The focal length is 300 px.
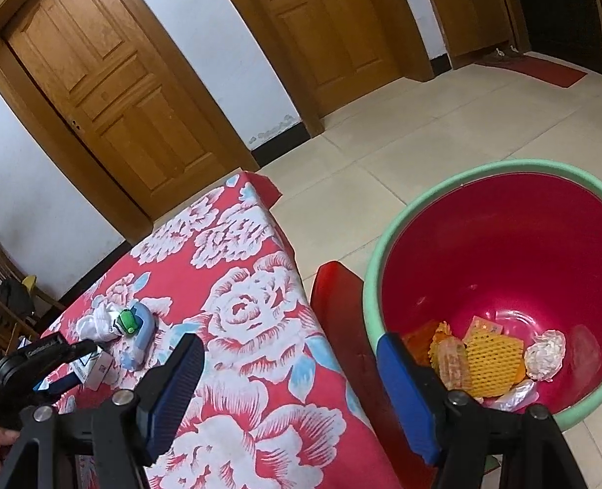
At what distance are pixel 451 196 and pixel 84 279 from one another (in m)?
2.353

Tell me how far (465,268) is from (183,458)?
353 mm

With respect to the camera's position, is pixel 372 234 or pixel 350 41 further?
pixel 350 41

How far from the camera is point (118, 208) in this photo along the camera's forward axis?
68.62 inches

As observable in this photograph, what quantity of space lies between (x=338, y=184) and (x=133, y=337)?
115.2 cm

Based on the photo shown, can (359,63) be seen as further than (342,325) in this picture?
Yes

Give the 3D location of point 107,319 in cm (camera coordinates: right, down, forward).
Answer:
(-22.5, 8.5, 29.4)

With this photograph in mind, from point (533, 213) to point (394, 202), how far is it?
85.0 cm

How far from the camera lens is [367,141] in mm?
1458

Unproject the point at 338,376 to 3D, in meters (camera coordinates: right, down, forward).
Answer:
(0.023, 0.078, 0.167)

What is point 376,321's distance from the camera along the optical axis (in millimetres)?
210

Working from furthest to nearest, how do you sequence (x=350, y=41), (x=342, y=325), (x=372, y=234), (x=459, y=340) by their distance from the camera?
1. (x=350, y=41)
2. (x=372, y=234)
3. (x=459, y=340)
4. (x=342, y=325)

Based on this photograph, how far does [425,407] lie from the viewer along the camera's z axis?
69 millimetres

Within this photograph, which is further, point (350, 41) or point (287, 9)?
point (350, 41)

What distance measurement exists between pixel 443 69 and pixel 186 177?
1.936 meters

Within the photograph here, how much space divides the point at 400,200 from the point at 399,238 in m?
0.874

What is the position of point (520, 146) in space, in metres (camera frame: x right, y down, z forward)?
(0.904, -0.412, 0.955)

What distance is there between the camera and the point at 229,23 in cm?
123.6

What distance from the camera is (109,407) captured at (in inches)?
2.45

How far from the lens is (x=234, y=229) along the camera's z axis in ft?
1.105

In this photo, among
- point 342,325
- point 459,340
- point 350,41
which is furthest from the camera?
point 350,41

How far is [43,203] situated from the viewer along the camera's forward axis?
4.614 feet

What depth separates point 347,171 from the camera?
134.9 centimetres
